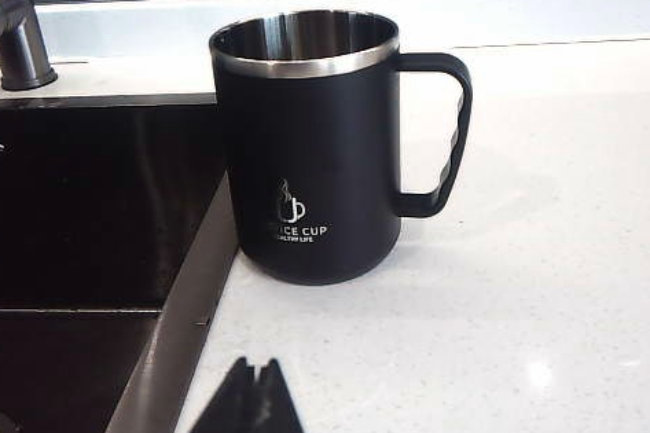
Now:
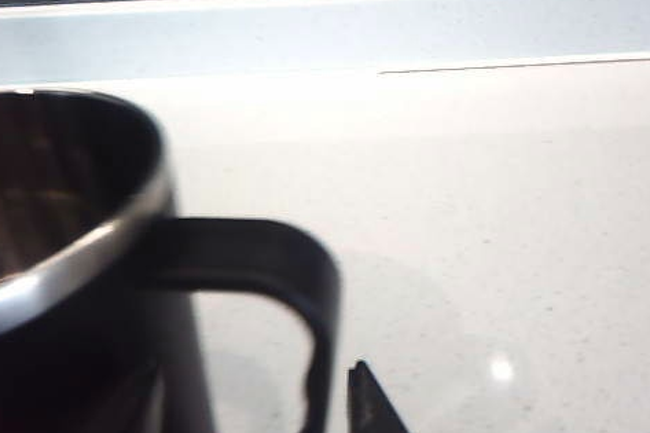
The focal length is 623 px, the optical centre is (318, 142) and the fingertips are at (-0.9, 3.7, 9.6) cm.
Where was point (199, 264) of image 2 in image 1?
[414, 57]
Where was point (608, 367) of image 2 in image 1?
[603, 183]
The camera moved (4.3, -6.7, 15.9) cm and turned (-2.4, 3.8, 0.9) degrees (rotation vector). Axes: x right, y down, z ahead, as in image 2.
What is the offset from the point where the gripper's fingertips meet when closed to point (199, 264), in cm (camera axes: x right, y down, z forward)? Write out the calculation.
Same point in image 1: (414, 57)
Lens distortion: small
Without the rotation = (414, 57) rotated by (2.4, -3.8, -0.9) degrees = (371, 30)
Shift in y = 30 - 264 = -234 px
Pixels from centre = 30 - 142 = -112 px
Depth = (focal length * move down - pixels from centre * move ahead) / shift = (623 * (-6.7) - (-112) * 15.9) / (-234) = (-4174.1 - (-1780.8)) / (-234) = -2393.3 / (-234) = 10.2 cm
Right of the camera = (x - centre x) * depth / focal length = (199 - 318) * 10.2 / 623 = -1.9 cm
Down from the camera = (y - centre y) * depth / focal length = (264 - 142) * 10.2 / 623 = 2.0 cm
Offset = (right, down, depth) - fingertips = (-1.9, 2.0, 10.2) - (-0.9, 3.7, 9.6) = (-1.0, -1.7, 0.6) cm
Is that point where the fingertips would close? maybe
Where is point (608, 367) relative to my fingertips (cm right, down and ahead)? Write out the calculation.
Same point in image 1: (603, 183)
Lens distortion: small
Without the rotation = (603, 183) rotated by (2.4, -3.8, -0.9) degrees = (554, 152)
Shift in y = 152 - 367 = -215 px
Pixels from centre = 152 - 142 = 10 px
Depth = (focal length * move down - pixels from centre * move ahead) / shift = (623 * (-6.7) - 10 * 15.9) / (-215) = (-4174.1 - 159) / (-215) = -4333.1 / (-215) = 20.2 cm
Right of the camera = (x - centre x) * depth / focal length = (608 - 318) * 20.2 / 623 = 9.4 cm
Down from the camera = (y - centre y) * depth / focal length = (367 - 142) * 20.2 / 623 = 7.3 cm
Offset = (right, down, depth) - fingertips = (9.4, 7.3, 20.2) - (-0.9, 3.7, 9.6) = (10.3, 3.6, 10.6) cm
Is that point where the fingertips would close? no
